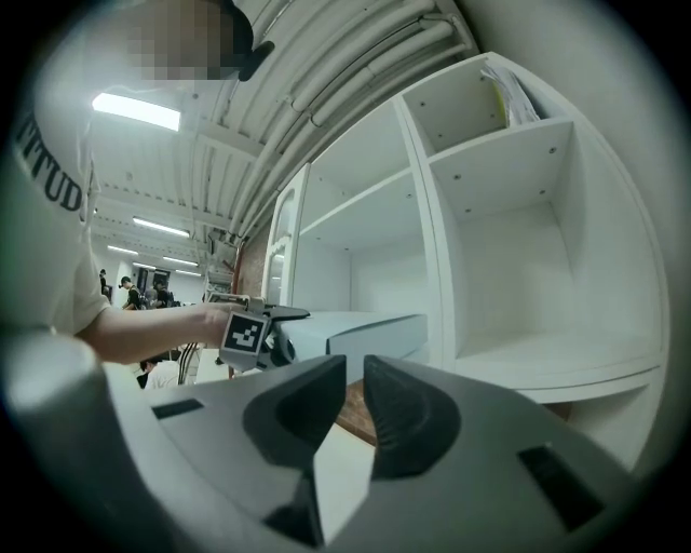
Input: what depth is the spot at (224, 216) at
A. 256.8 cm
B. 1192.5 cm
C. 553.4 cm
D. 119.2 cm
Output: A
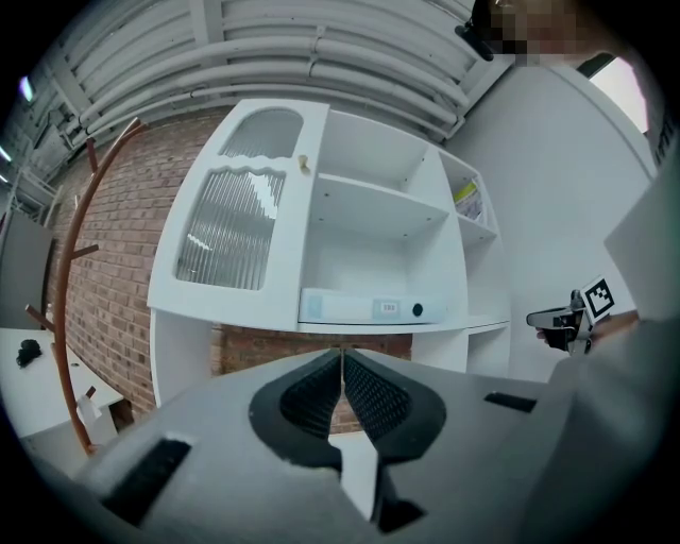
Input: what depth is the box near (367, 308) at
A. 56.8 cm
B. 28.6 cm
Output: B
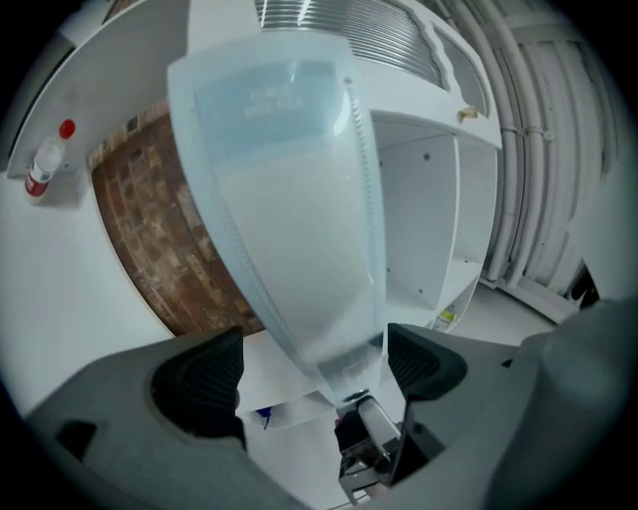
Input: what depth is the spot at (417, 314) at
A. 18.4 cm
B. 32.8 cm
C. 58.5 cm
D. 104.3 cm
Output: B
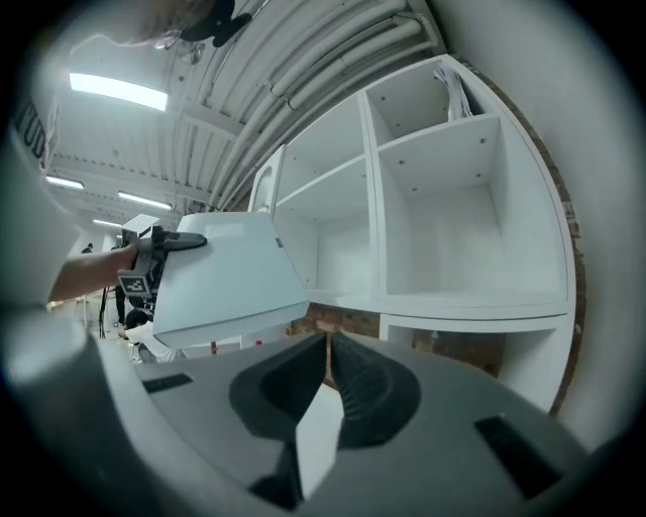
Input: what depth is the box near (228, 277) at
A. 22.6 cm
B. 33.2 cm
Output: A
